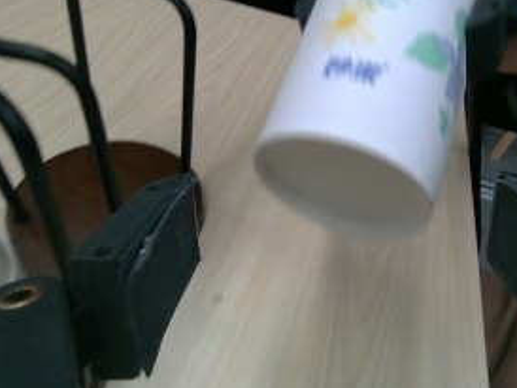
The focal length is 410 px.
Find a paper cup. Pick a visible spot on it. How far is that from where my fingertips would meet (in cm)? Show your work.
Where the fingertips would meet: pixel (339, 198), depth ~ 11.4 cm
Paper cup: pixel (355, 138), depth ~ 9.6 cm
Ahead = object depth - fingertip depth = 9.6 - 11.4 = -1.8 cm
Right of the fingertips ~ 0.2 cm
Down from the fingertips ~ -1.5 cm
Distance = sqrt(ahead**2 + right**2 + down**2) = sqrt((-1.8)**2 + 0.2**2 + (-1.5)**2) = 2.4 cm
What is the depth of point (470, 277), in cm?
26.2
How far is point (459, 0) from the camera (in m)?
0.121
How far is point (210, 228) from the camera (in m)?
0.255
